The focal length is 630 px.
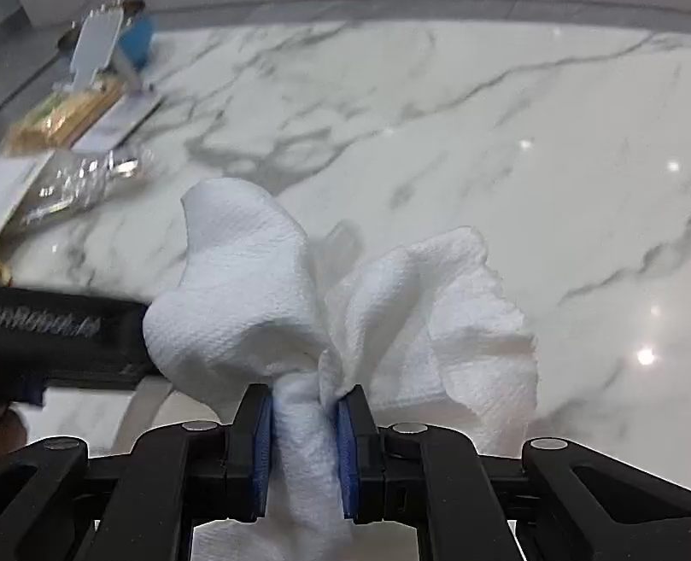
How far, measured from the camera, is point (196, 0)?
190.9 centimetres

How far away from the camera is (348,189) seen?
1.605 feet

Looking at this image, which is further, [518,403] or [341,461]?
[518,403]

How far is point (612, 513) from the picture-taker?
0.256 feet

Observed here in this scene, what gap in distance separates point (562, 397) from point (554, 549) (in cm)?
27.4

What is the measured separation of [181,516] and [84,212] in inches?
21.54

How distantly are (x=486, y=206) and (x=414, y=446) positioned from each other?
364mm

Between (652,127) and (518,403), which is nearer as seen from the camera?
(518,403)

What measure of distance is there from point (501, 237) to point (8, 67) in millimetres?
2380

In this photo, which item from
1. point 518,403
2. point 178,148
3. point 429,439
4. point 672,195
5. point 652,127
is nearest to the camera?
point 429,439

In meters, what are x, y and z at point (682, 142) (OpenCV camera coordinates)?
(0.261, -0.103, 0.437)

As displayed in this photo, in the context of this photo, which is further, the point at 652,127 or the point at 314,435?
the point at 652,127

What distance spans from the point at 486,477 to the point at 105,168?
54.9 centimetres

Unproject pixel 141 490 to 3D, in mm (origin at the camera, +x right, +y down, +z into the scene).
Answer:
(-25, 27, 74)

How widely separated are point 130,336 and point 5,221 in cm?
44.9

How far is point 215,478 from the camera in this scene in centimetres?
9.2

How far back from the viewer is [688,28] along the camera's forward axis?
125.5 cm

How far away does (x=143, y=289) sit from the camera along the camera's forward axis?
0.470 meters

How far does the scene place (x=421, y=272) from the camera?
0.502 feet

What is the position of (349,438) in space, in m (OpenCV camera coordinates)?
(0.001, 0.028, 0.110)

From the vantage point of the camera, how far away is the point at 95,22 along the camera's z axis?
60.7cm

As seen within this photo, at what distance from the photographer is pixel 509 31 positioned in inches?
23.63

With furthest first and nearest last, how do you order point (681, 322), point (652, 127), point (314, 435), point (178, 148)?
point (178, 148), point (652, 127), point (681, 322), point (314, 435)
